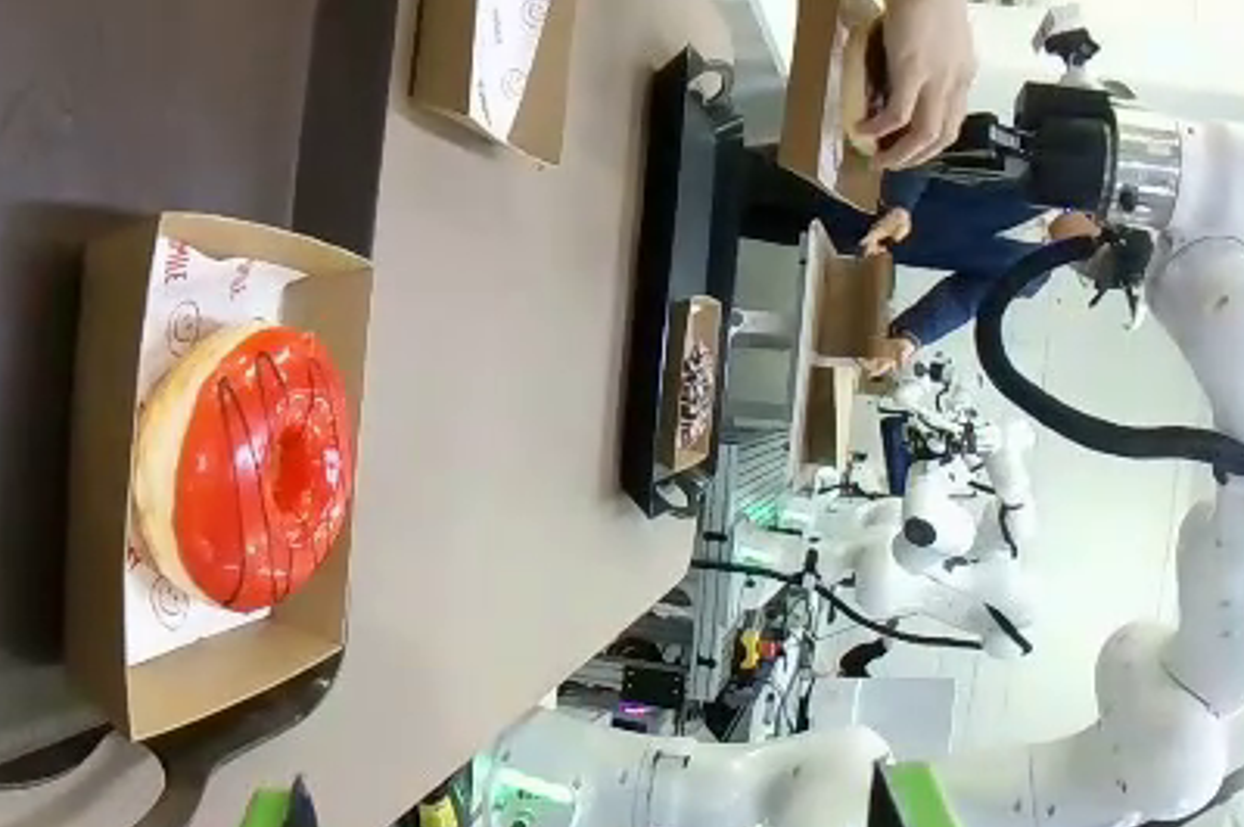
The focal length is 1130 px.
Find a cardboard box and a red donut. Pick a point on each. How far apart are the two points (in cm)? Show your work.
Cardboard box: at (695, 318), depth ≈ 96.7 cm
Red donut: at (241, 452), depth ≈ 32.4 cm
Difference across the image ≈ 20.7 cm
Depth difference = 96.7 - 32.4 = 64.3 cm
Total distance = sqrt(difference across the image^2 + depth difference^2) = sqrt(20.7^2 + 64.3^2) = 67.5 cm
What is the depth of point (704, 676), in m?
2.623
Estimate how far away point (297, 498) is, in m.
0.350
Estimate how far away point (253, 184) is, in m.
0.380
